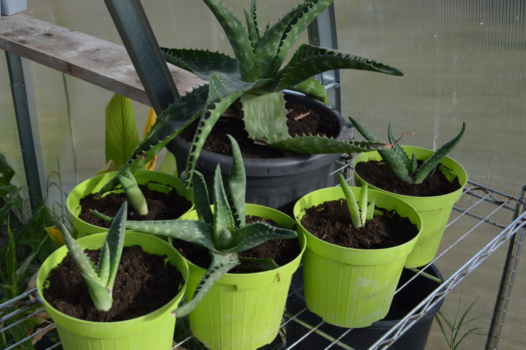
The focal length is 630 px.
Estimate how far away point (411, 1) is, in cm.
107.3
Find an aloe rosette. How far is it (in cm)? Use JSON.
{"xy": [217, 228], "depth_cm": 64.7}
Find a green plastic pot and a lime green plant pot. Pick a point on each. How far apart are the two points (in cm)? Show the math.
Green plastic pot: pixel (351, 268), depth: about 69.3 cm
Lime green plant pot: pixel (118, 331), depth: about 57.4 cm
Gap in the image plane: about 23.1 cm
Depth gap = 69.3 - 57.4 = 11.9 cm
Distance = sqrt(gap in the image plane^2 + depth gap^2) = sqrt(23.1^2 + 11.9^2) = 26.0 cm
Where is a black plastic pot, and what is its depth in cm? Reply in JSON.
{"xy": [272, 172], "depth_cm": 72.9}
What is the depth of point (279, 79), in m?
0.766
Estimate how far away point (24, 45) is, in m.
0.984
